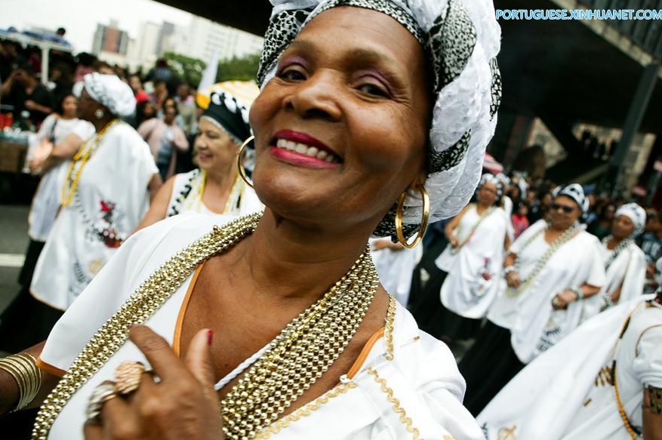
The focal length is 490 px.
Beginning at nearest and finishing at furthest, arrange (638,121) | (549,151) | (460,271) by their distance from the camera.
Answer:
(460,271)
(638,121)
(549,151)

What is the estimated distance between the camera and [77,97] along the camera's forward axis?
5648 mm

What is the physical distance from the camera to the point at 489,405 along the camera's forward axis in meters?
3.15

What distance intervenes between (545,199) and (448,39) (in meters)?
11.2

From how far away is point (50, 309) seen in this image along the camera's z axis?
3619 millimetres

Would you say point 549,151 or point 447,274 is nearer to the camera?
point 447,274

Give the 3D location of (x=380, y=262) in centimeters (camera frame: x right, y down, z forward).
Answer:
(50, 43, 491)

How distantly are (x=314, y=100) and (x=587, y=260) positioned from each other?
458 cm

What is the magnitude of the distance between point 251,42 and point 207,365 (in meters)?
28.9

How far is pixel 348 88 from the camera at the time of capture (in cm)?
101

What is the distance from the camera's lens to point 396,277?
4906 millimetres

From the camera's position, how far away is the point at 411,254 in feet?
16.3

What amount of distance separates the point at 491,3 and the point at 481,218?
16.8 feet

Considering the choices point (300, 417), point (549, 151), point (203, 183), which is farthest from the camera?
point (549, 151)

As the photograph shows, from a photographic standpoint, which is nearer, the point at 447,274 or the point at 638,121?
the point at 447,274

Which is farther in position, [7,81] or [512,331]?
[7,81]

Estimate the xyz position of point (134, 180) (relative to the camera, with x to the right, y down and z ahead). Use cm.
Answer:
(-147, -30, 364)

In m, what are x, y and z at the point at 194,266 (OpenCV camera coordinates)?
(-0.35, 0.12, 1.26)

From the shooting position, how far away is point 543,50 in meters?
10.2

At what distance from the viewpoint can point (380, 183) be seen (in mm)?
1029

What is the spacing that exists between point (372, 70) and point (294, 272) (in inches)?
19.3

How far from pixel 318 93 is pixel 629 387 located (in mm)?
2446

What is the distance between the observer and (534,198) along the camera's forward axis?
1231 cm
